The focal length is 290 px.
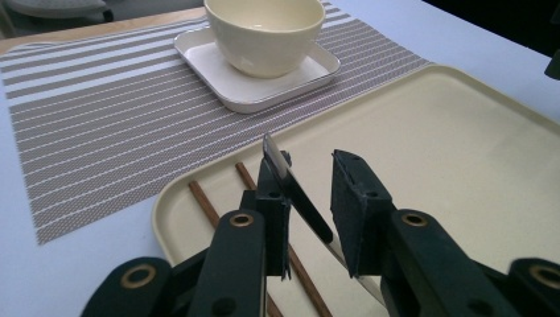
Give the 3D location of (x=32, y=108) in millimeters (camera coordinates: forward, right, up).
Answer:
(249, -218, 43)

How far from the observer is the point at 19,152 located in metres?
0.217

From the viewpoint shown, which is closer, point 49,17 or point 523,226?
point 523,226

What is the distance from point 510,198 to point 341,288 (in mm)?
171

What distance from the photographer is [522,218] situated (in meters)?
0.223

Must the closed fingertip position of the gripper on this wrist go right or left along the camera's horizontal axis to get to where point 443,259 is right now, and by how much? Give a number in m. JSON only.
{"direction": "right", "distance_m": 0.023}

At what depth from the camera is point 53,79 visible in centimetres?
27.8

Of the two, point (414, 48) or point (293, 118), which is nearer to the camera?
point (293, 118)

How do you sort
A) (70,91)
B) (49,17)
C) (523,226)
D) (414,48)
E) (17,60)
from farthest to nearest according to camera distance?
(49,17), (414,48), (17,60), (70,91), (523,226)

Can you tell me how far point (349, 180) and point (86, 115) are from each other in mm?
256

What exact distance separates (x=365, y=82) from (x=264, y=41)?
0.139 m

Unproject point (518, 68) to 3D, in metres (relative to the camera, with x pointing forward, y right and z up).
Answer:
(0.399, 0.336, 0.126)

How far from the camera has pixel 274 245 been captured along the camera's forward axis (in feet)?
0.267

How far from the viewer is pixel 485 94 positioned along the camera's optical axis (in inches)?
13.09

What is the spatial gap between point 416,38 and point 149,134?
40.0cm

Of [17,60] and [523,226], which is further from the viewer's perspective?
[17,60]

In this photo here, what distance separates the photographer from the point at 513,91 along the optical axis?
353 mm

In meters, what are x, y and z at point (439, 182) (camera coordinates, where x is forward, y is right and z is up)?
(0.239, 0.134, -0.021)

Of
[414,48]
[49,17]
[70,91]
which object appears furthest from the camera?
[49,17]

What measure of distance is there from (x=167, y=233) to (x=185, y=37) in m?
0.239

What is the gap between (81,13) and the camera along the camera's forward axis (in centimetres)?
148.7

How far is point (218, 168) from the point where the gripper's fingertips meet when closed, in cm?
11.8

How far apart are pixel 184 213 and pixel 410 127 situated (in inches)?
8.82

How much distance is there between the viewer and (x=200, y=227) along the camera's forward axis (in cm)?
19.0

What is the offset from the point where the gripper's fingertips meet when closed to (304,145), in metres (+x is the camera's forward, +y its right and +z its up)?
(0.138, 0.011, 0.017)

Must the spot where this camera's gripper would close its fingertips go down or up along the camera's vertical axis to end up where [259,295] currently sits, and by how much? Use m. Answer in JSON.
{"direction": "down", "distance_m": 0.018}

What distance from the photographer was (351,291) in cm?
17.4
